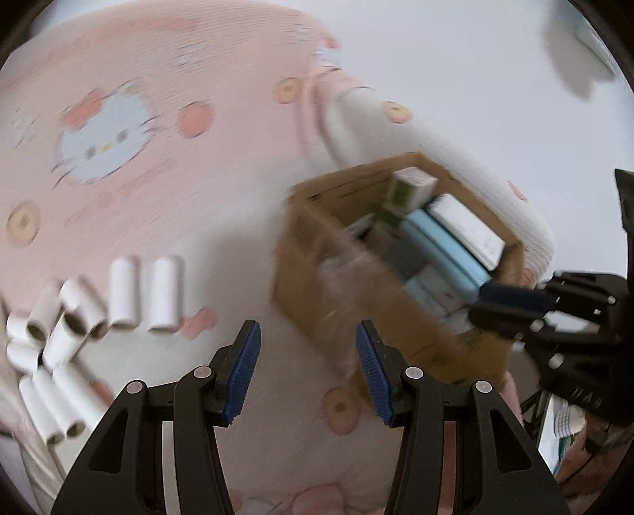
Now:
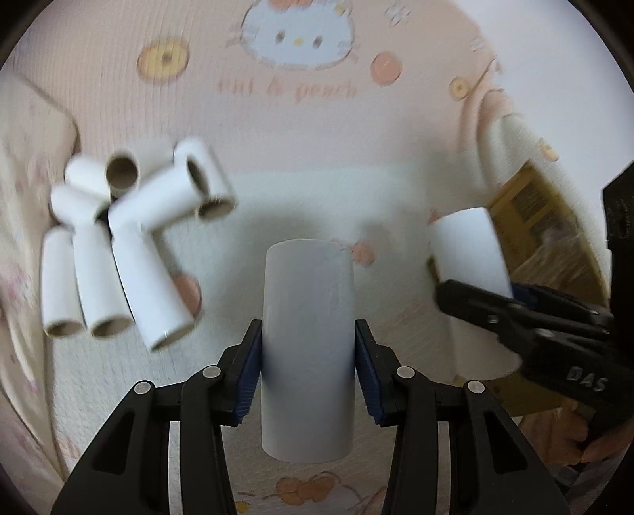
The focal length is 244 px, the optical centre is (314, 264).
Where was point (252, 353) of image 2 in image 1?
on the gripper
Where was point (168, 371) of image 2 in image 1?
hidden
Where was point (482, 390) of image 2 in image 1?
on the gripper
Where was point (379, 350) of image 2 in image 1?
on the gripper
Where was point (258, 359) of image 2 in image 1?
on the gripper
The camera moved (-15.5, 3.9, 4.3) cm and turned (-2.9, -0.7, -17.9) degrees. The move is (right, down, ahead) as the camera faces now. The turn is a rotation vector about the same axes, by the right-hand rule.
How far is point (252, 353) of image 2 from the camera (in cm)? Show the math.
Match in image 1: it moves with the camera, so can't triangulate
Estimated depth ≈ 9.2 cm
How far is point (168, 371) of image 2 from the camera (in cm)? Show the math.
Match in image 1: hidden, so can't triangulate
Estimated depth ≈ 18.0 cm
